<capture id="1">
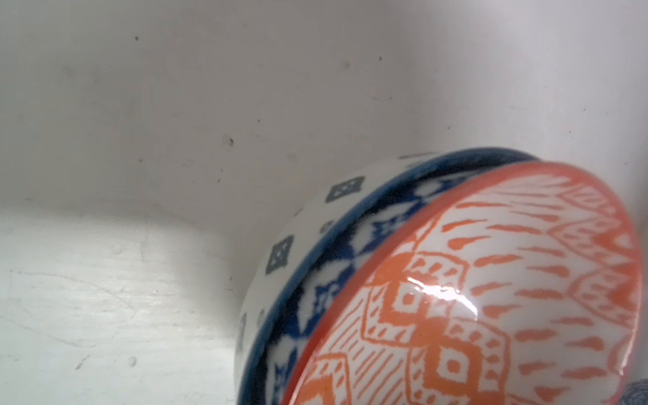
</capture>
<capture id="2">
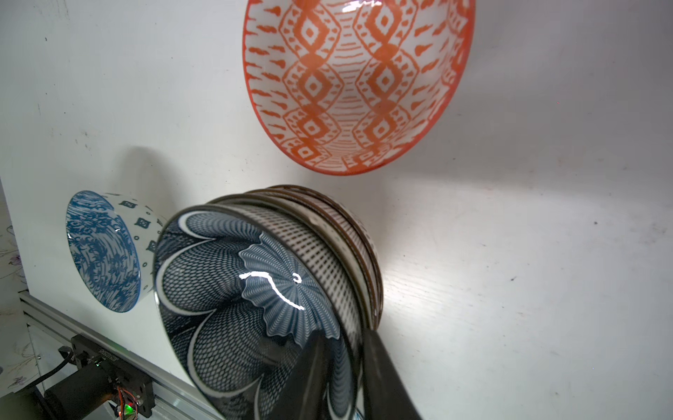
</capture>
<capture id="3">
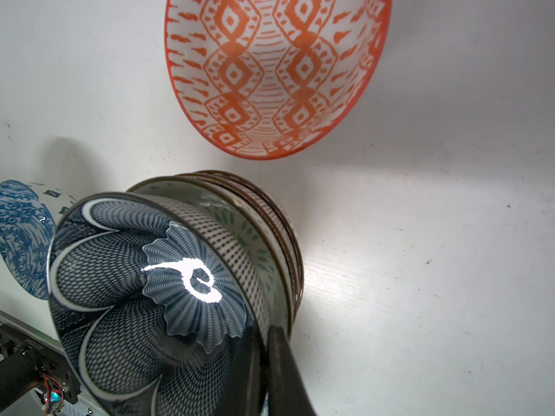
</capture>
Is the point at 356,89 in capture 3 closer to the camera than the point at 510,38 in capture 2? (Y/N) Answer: Y
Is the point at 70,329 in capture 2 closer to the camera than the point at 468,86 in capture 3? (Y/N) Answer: N
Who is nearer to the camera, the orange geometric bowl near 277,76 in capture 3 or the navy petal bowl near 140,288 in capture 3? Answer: the navy petal bowl
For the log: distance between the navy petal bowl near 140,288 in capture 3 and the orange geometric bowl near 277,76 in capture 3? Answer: 0.156 m
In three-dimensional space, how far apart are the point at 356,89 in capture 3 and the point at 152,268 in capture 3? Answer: 0.141 m
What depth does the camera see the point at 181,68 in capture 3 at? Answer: 0.135 m
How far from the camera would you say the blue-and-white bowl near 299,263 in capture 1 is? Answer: 0.090 m
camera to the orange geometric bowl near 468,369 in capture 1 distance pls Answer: 0.158 m
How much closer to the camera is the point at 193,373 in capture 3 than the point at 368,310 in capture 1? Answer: 0.028 m
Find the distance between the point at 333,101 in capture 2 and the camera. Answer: 0.163 m
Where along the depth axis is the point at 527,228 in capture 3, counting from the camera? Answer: 0.151 m
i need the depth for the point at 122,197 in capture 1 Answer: 0.120 m
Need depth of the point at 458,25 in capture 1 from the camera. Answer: 0.157 m
